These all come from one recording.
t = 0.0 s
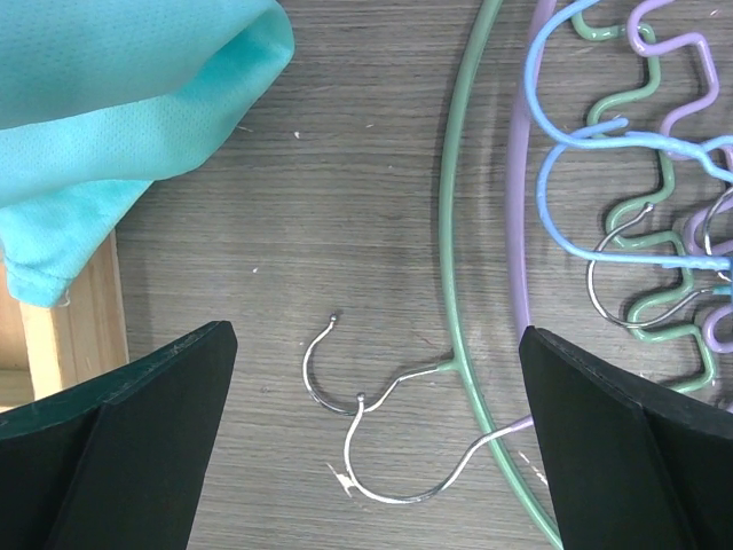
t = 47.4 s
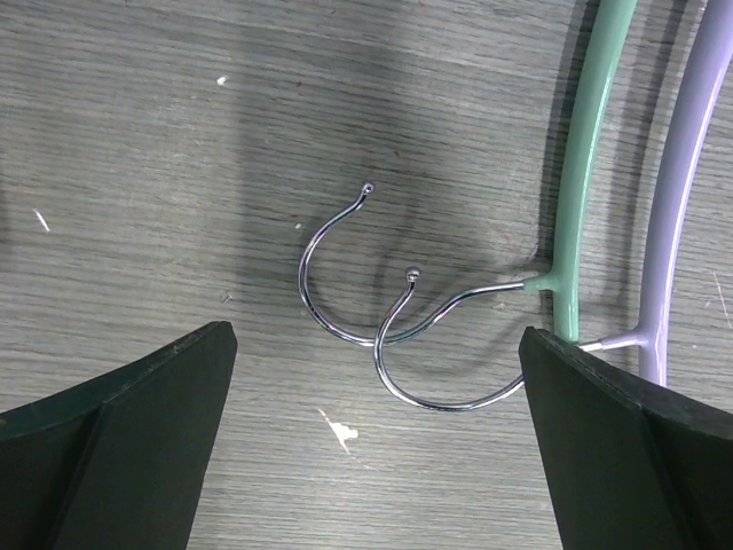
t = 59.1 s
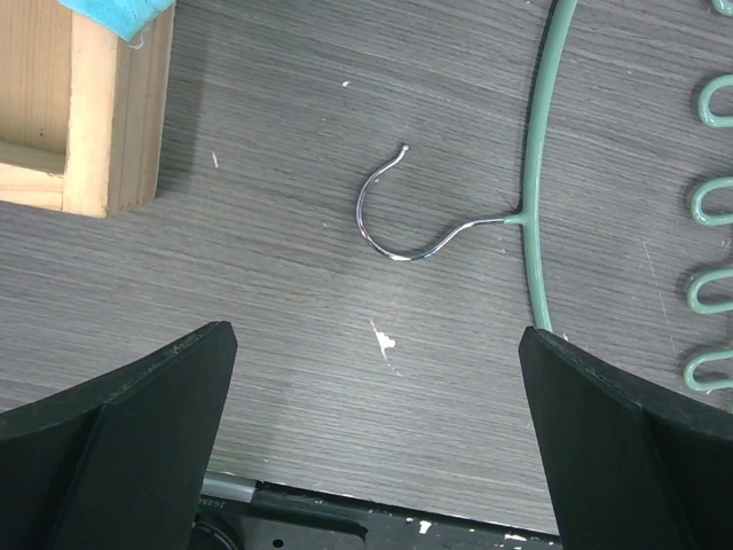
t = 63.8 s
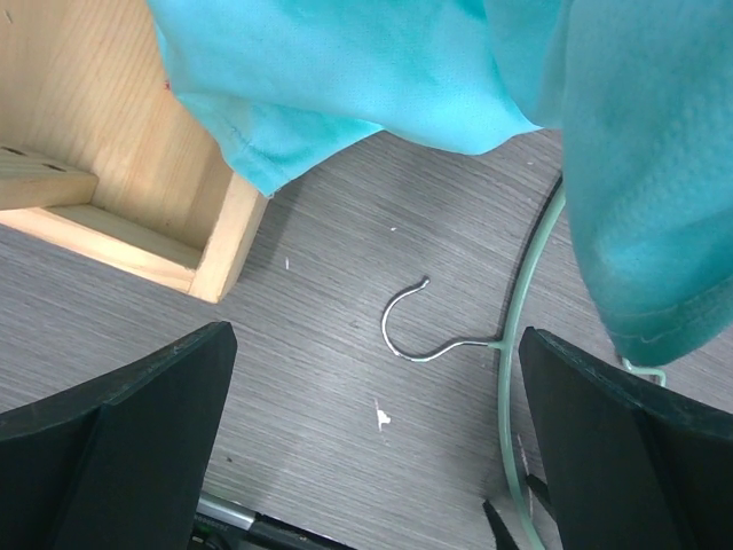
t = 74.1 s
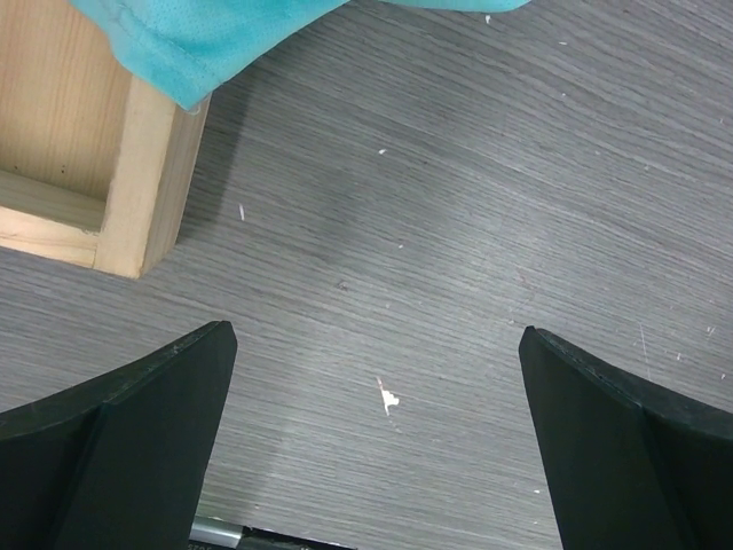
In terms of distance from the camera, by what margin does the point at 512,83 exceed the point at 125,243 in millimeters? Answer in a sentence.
The point at 512,83 sits 47 mm further back.
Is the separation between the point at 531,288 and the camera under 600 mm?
yes
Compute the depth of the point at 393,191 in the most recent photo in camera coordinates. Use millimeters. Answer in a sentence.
The camera is 231 mm from the point at 393,191 in the most recent photo.
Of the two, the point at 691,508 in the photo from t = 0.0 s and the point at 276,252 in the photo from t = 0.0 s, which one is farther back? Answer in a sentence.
The point at 276,252 in the photo from t = 0.0 s is more distant.
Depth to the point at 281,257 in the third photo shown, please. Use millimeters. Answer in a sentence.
Its depth is about 245 mm.
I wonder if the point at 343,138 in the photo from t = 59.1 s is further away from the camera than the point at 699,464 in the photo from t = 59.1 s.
yes
